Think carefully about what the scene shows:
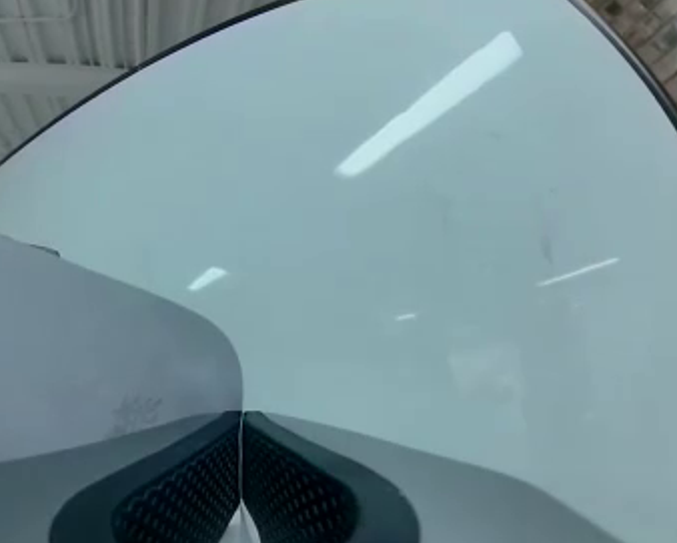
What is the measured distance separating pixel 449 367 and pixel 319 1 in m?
0.402

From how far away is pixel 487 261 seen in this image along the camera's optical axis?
0.187 meters

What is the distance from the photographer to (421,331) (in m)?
0.181

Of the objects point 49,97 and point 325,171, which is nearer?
point 325,171

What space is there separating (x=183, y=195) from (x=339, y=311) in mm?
174

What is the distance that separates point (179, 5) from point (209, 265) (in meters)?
1.907

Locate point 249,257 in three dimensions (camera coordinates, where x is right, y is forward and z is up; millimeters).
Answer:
(-64, 212, 10)

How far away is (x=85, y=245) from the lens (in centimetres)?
25.3

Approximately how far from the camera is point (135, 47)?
47.18 inches

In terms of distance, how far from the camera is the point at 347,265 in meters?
0.199

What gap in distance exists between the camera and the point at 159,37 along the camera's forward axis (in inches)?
51.47

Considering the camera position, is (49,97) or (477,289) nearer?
(477,289)

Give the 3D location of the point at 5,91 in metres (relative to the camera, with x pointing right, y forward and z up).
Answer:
(-1.916, 0.930, 1.160)

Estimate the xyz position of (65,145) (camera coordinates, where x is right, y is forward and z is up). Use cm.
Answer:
(-42.0, 32.9, 21.1)

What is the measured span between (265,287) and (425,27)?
287 mm

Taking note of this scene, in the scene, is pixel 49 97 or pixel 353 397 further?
pixel 49 97

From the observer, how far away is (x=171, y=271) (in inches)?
8.68

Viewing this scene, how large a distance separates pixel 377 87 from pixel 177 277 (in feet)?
0.755

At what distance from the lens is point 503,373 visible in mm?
167

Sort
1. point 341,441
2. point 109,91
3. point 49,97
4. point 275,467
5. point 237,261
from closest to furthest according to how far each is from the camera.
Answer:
point 275,467
point 341,441
point 237,261
point 109,91
point 49,97

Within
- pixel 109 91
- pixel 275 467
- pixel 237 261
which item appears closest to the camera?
pixel 275 467

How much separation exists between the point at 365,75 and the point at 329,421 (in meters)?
0.270

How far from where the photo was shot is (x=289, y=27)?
29.0 cm
